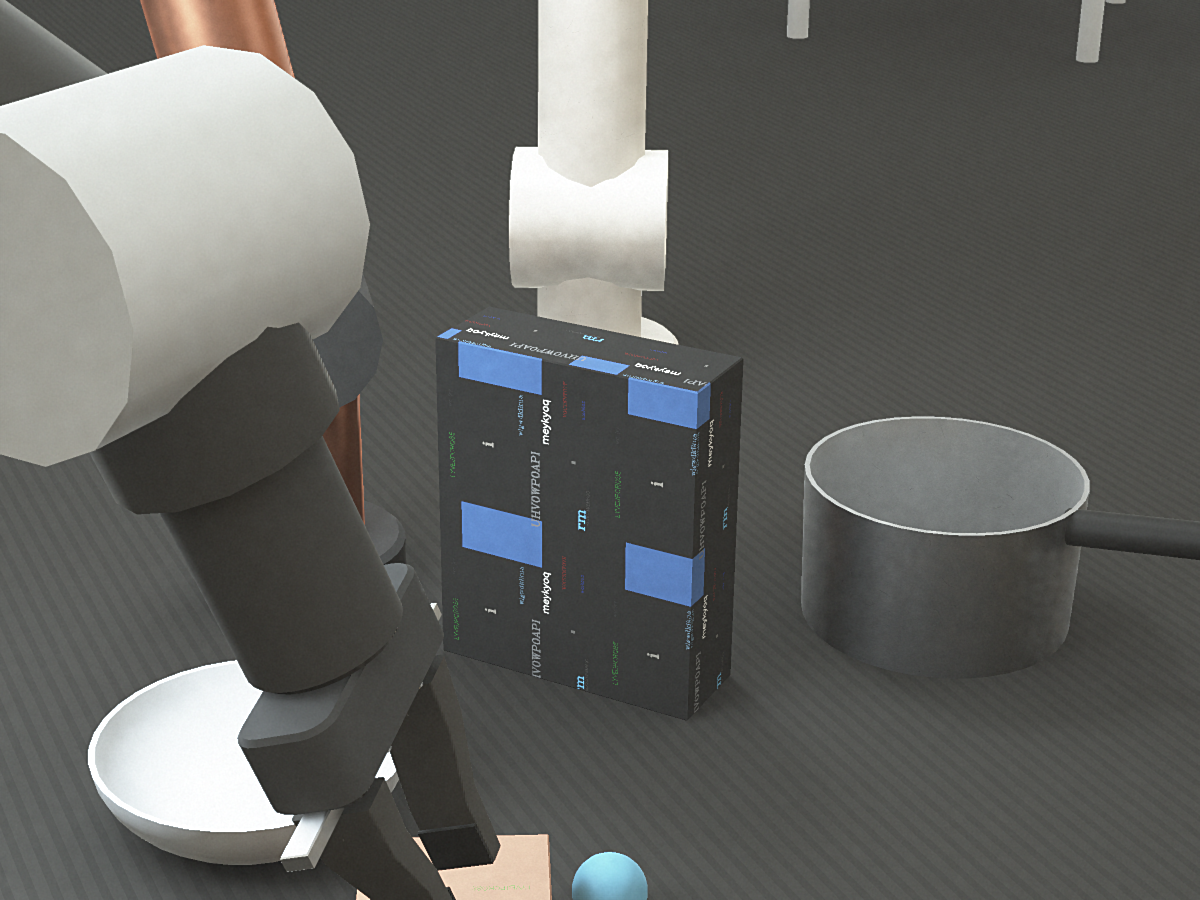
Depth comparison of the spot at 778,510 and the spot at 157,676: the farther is the spot at 778,510.
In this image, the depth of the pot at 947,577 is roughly 1160 millimetres.
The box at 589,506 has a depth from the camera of 1122 millimetres.
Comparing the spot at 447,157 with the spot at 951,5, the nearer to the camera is the spot at 447,157.
